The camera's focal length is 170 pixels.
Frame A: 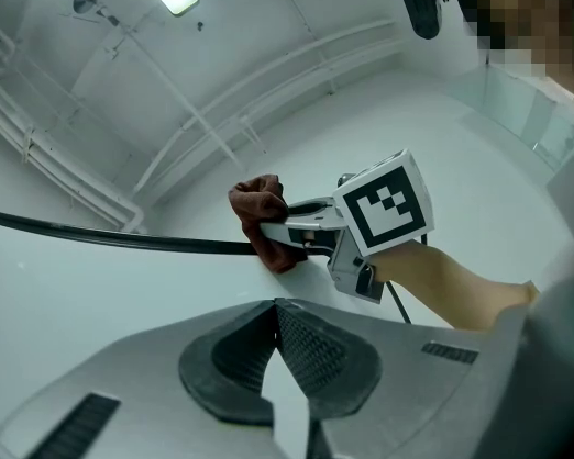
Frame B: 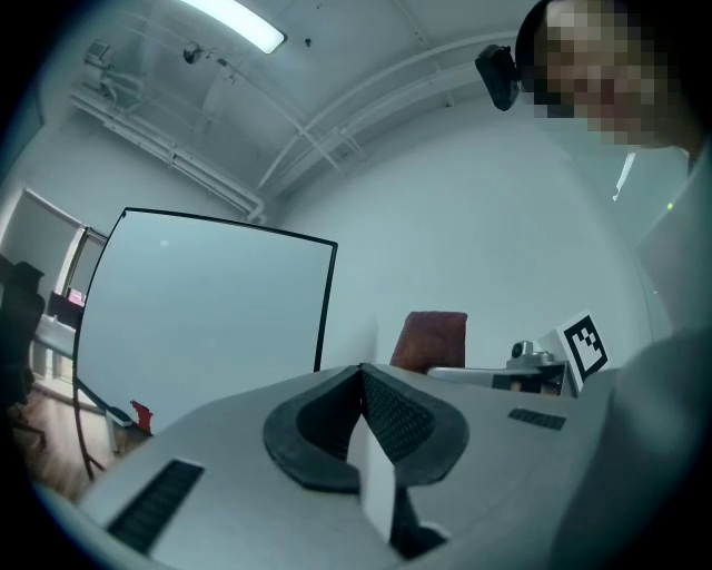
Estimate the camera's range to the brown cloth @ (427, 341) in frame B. It's about 0.14 m away.
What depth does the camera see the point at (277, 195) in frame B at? Depth: 2.49 m.
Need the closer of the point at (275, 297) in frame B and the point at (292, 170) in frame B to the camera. The point at (275, 297) in frame B is the nearer one.
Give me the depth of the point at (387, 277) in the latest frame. I'd estimate 0.96 m.
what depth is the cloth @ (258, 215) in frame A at Its depth is about 0.21 m.
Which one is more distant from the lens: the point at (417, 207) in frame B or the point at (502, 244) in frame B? The point at (417, 207) in frame B is further.
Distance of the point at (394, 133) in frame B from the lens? The depth is 1.51 m.
